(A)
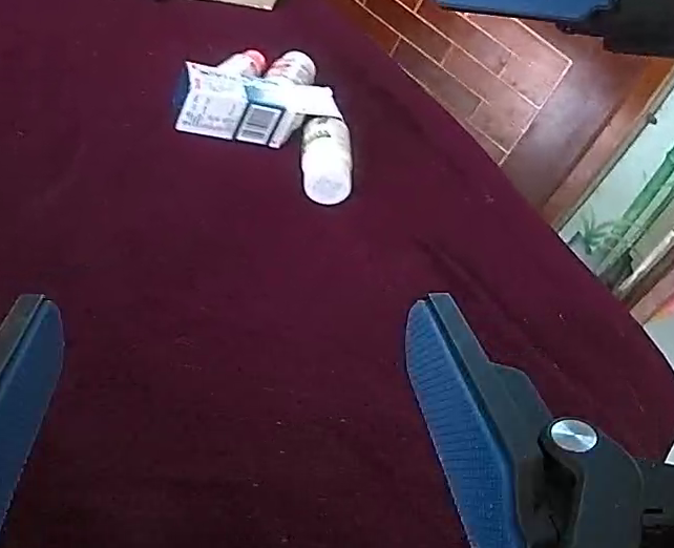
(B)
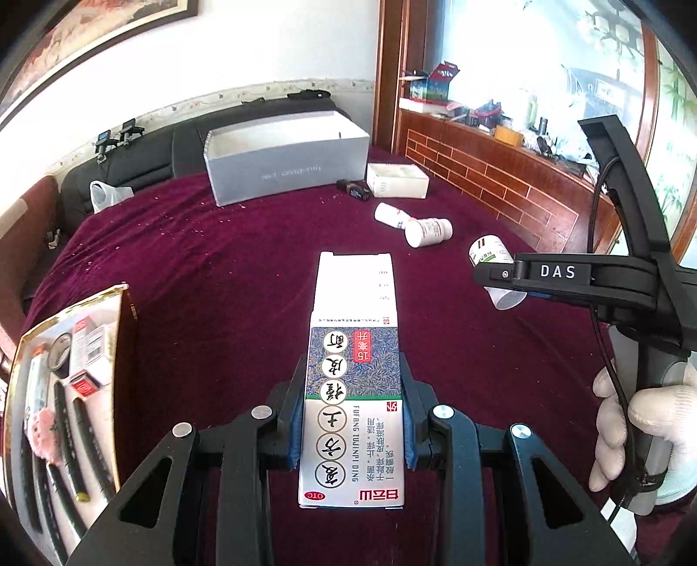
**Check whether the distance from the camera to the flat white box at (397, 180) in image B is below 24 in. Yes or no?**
yes

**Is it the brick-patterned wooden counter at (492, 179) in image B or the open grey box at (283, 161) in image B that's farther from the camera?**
the brick-patterned wooden counter

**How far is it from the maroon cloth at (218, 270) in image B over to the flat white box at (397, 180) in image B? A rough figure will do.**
13 in

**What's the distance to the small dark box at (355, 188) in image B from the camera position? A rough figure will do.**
17 in

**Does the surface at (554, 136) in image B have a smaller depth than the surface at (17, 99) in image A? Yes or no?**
no

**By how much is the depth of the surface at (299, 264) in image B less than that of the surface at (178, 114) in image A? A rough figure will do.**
4 in

